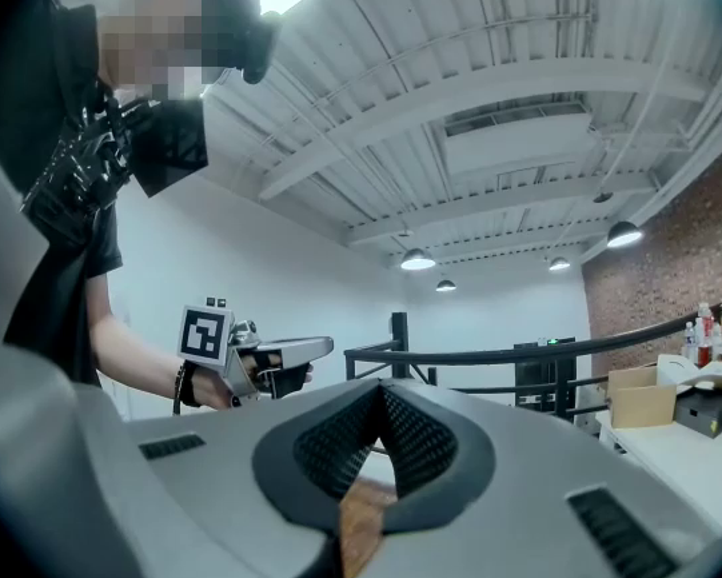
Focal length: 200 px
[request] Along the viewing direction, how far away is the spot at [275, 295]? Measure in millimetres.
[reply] 2459 mm
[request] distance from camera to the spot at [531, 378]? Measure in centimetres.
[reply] 447.3 cm
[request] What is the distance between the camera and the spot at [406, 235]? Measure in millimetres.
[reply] 2794 mm
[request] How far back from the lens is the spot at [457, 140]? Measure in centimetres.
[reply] 135.2 cm
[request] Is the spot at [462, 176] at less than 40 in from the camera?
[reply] no
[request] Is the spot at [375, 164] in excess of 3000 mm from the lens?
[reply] no
